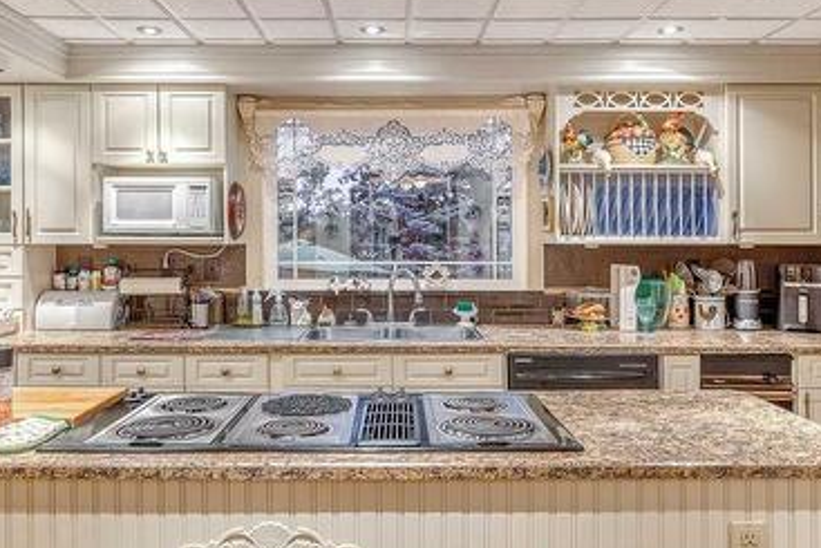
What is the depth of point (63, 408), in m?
2.262
